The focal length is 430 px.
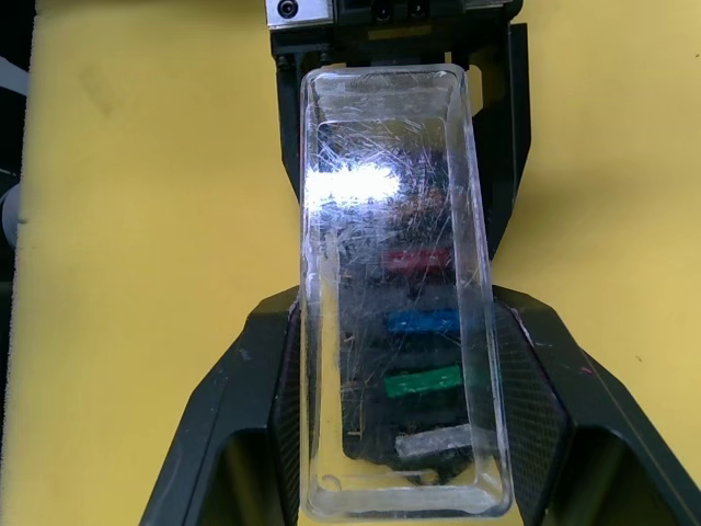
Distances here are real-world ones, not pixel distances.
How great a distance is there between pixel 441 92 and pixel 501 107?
0.038 m

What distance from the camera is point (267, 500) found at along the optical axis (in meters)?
0.065

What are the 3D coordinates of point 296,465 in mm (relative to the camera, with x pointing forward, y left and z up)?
(76, 10, -36)

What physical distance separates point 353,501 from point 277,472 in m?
0.024

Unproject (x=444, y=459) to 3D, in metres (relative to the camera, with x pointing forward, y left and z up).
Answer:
(0.084, -0.018, -0.039)

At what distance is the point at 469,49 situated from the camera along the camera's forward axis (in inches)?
5.41

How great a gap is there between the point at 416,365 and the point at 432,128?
0.182ft

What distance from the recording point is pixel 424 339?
0.293ft

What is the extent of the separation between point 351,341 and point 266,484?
0.033 meters

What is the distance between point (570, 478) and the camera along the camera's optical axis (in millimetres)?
62

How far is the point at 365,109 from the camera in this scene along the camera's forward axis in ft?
0.336

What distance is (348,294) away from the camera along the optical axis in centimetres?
9.2

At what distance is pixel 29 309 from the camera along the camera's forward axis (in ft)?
0.514

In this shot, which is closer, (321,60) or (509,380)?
(509,380)

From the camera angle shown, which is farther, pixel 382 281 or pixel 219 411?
pixel 382 281

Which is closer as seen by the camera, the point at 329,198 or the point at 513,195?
the point at 329,198

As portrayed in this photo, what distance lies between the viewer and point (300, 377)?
0.082 metres
